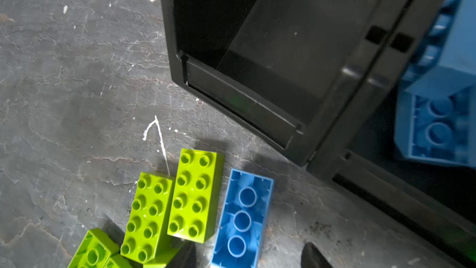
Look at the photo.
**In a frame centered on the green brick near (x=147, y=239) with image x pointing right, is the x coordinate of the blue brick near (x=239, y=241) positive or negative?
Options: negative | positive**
positive

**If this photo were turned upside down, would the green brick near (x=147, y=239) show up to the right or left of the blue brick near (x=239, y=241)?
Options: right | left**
right

